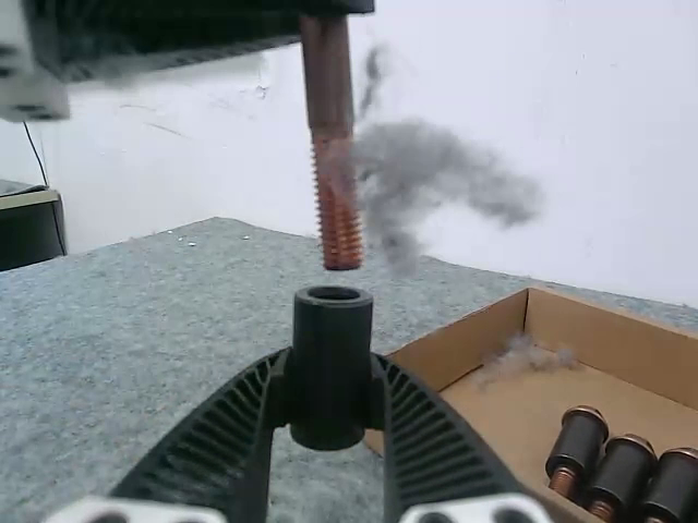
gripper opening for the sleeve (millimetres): 20
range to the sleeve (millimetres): 112
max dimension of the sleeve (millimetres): 39
